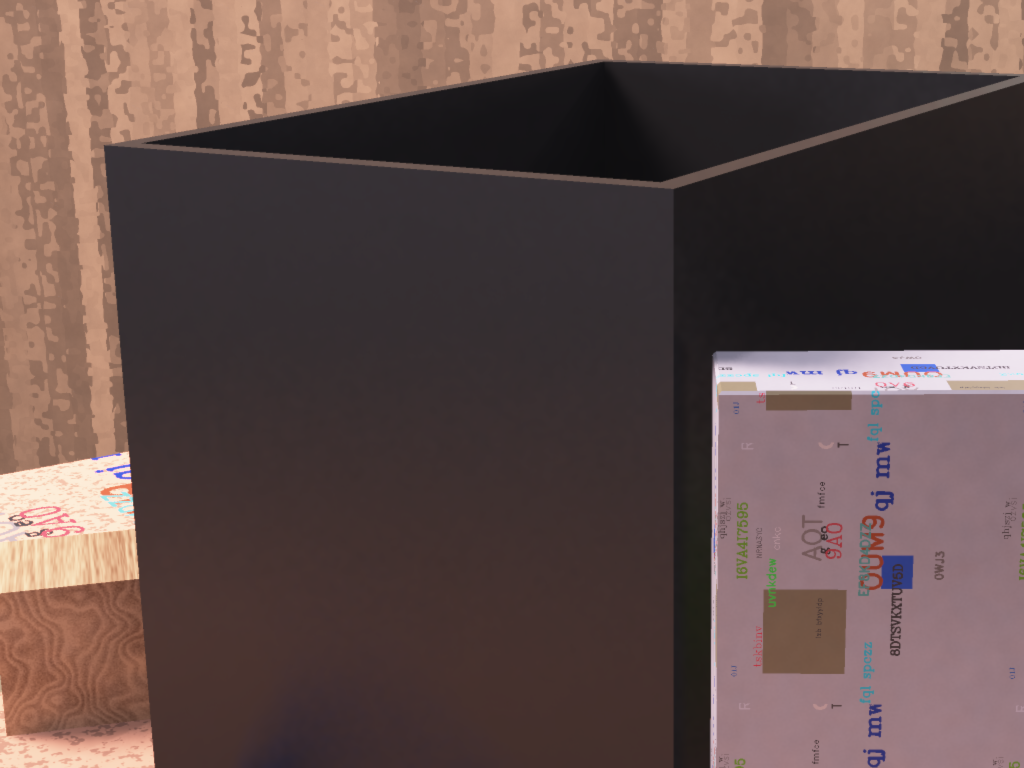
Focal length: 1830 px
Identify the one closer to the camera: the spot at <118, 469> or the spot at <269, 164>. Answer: The spot at <269, 164>.
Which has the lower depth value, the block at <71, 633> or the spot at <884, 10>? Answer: The block at <71, 633>.
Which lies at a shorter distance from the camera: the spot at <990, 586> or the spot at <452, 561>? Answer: The spot at <990, 586>.
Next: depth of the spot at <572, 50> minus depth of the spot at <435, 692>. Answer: Around 2.505m.
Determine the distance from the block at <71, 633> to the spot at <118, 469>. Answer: Around 0.319m.
